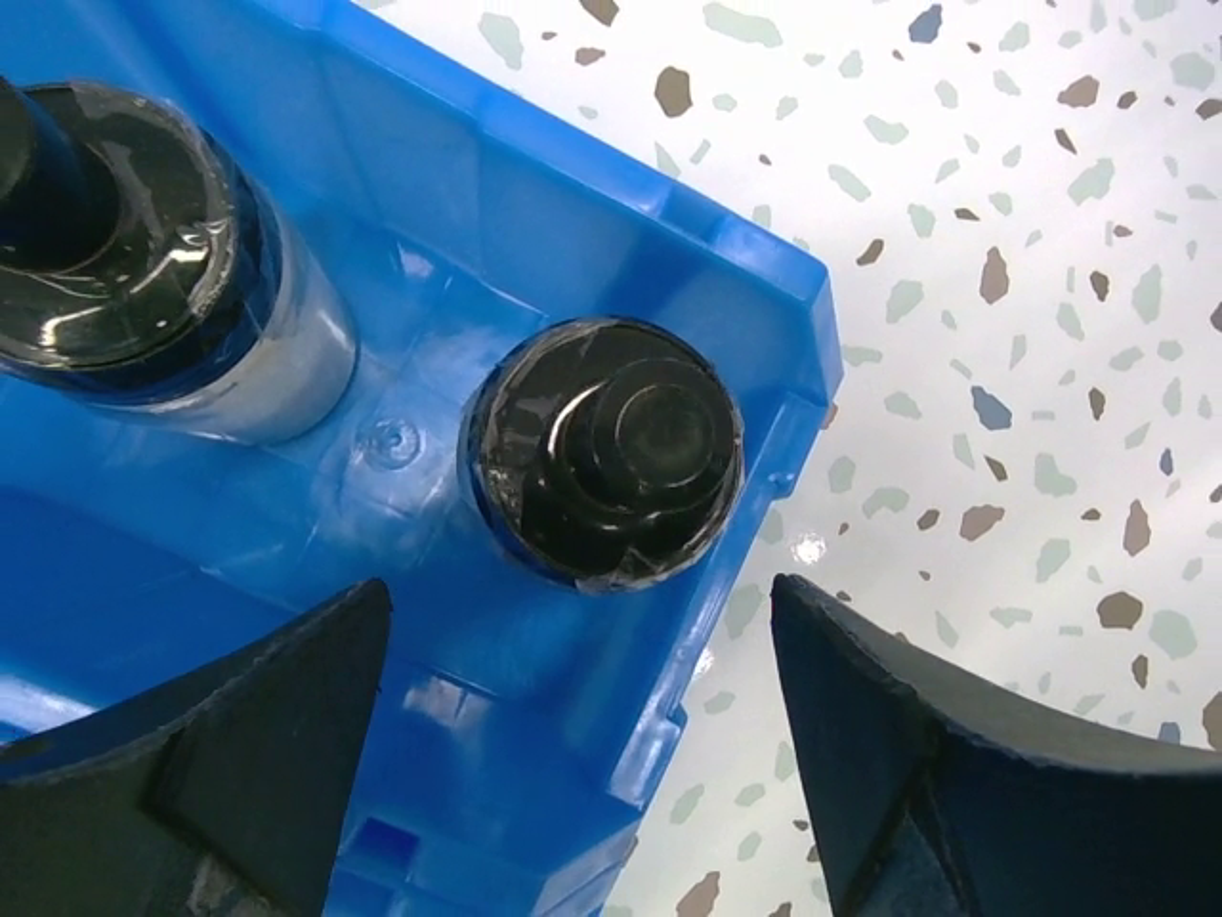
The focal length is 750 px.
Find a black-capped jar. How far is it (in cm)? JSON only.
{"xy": [600, 447], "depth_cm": 12.5}
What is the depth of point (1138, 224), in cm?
30.9
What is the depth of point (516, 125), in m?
0.150
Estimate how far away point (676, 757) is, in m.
0.266
